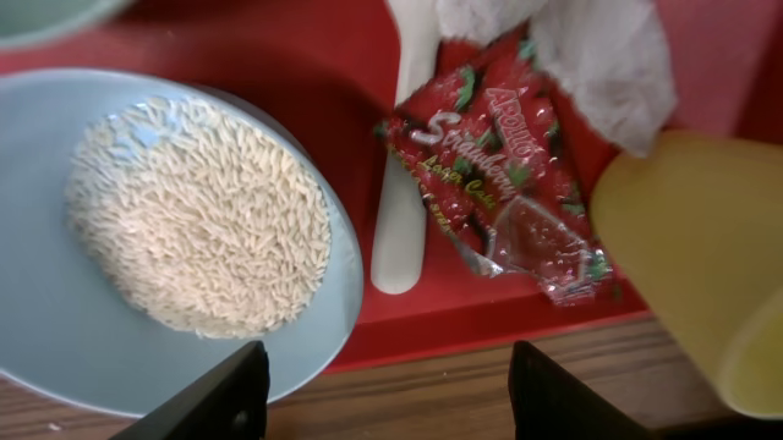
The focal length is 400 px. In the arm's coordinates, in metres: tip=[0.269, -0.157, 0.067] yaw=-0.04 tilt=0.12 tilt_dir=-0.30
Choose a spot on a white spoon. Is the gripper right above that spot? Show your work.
White spoon: at (404, 194)
Where the gripper would land: (368, 217)
Error right in the picture ~ 0.015 m
Error up in the picture ~ 0.011 m
Picture right, in the arm's axes = (cos(yaw), sin(yaw)) = (cos(-0.04), sin(-0.04)) = (0.999, -0.040)
Picture up, in the arm's axes = (-sin(yaw), cos(yaw)) = (0.040, 0.999)
Move = error right * picture right + error up * picture up = 0.015 * (0.999, -0.040) + 0.011 * (0.040, 0.999) = (0.015, 0.010) m
Goal = tip + move = (0.269, -0.157) + (0.015, 0.010) = (0.284, -0.147) m
Distance to move = sqrt(0.015**2 + 0.010**2) = 0.018 m
Lined up (within 0.02 m)? 0.018 < 0.02, so yes
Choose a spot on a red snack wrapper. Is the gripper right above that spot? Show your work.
Red snack wrapper: at (497, 183)
Where the gripper would land: (368, 217)
Error right in the picture ~ 0.048 m
Error up in the picture ~ 0.017 m
Picture right, in the arm's axes = (cos(yaw), sin(yaw)) = (cos(-0.04), sin(-0.04)) = (0.999, -0.040)
Picture up, in the arm's axes = (-sin(yaw), cos(yaw)) = (0.040, 0.999)
Move = error right * picture right + error up * picture up = 0.048 * (0.999, -0.040) + 0.017 * (0.040, 0.999) = (0.049, 0.015) m
Goal = tip + move = (0.269, -0.157) + (0.049, 0.015) = (0.318, -0.142) m
Distance to move = sqrt(0.049**2 + 0.015**2) = 0.051 m
Lined up (within 0.02 m)? 0.051 >= 0.02, so no
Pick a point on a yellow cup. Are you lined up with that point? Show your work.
Yellow cup: at (697, 256)
Where the gripper would land: (368, 217)
Error right in the picture ~ 0.095 m
Error up in the picture ~ 0.012 m, after correcting for the viewing angle (in raw pixels, the point is below the landing spot)
Picture right, in the arm's axes = (cos(yaw), sin(yaw)) = (cos(-0.04), sin(-0.04)) = (0.999, -0.040)
Picture up, in the arm's axes = (-sin(yaw), cos(yaw)) = (0.040, 0.999)
Move = error right * picture right + error up * picture up = 0.095 * (0.999, -0.040) + 0.012 * (0.040, 0.999) = (0.095, 0.008) m
Goal = tip + move = (0.269, -0.157) + (0.095, 0.008) = (0.364, -0.149) m
Distance to move = sqrt(0.095**2 + 0.008**2) = 0.095 m
Lined up (within 0.02 m)? 0.095 >= 0.02, so no
